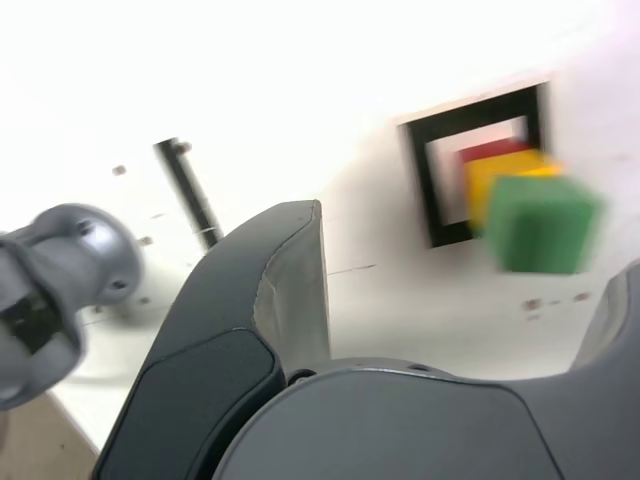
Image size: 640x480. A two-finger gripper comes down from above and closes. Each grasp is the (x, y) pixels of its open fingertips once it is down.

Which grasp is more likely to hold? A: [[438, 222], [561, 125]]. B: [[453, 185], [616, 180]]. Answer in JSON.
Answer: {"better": "B", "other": "slips"}

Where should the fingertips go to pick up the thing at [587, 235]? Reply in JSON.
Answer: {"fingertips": [[454, 221], [602, 216]]}

